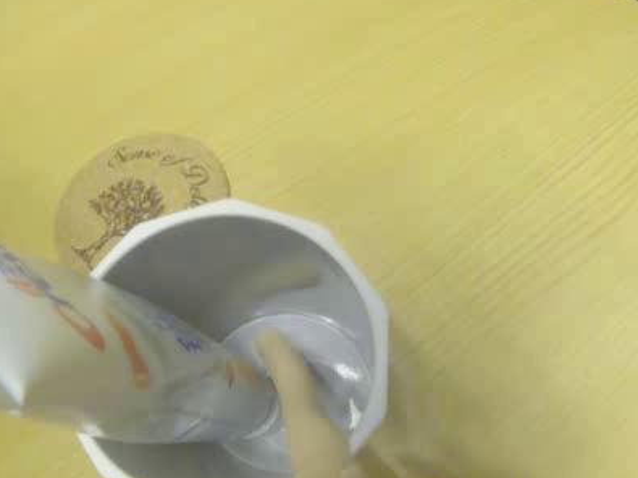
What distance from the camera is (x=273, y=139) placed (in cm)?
27.1

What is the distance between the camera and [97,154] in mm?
278

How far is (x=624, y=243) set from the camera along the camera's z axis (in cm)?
22.1

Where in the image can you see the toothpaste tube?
(25, 331)

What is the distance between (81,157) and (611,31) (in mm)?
351

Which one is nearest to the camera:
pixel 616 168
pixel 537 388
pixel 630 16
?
pixel 537 388

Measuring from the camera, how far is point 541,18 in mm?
315

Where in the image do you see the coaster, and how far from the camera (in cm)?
(139, 183), 26.0 cm

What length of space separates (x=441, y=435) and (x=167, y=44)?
304 millimetres

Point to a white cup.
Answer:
(317, 276)

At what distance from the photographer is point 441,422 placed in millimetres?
193

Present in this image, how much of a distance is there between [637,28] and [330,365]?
33.7 cm

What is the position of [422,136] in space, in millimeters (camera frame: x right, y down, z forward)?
(53, -62, 269)

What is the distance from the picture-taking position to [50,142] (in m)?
0.29

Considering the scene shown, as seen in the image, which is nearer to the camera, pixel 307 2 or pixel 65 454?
pixel 65 454

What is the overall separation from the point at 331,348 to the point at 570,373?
0.10 metres

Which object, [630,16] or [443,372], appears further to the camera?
[630,16]

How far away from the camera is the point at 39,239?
0.835ft

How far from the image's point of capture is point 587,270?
21.7cm

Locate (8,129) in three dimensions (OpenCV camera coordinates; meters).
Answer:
(-0.206, -0.088, 0.304)
